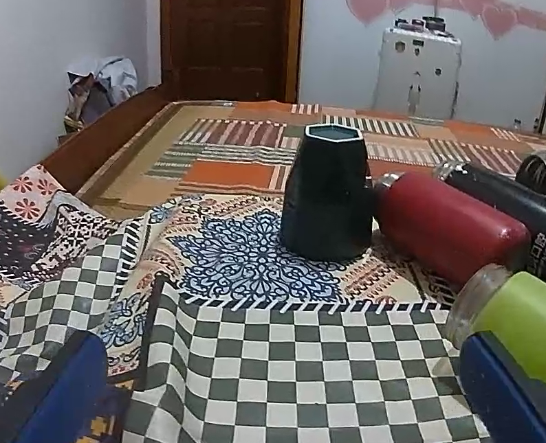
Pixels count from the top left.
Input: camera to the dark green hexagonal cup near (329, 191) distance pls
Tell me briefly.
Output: That's 29.4 cm.
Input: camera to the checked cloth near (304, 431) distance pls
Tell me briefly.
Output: That's 18.1 cm.
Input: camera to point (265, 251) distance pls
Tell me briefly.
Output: That's 32.3 cm.
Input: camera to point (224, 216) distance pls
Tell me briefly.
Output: That's 36.9 cm.
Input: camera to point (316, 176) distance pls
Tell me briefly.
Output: That's 29.3 cm.
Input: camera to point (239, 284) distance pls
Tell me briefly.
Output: That's 28.4 cm.
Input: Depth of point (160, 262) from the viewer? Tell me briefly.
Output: 27.9 cm, roughly.
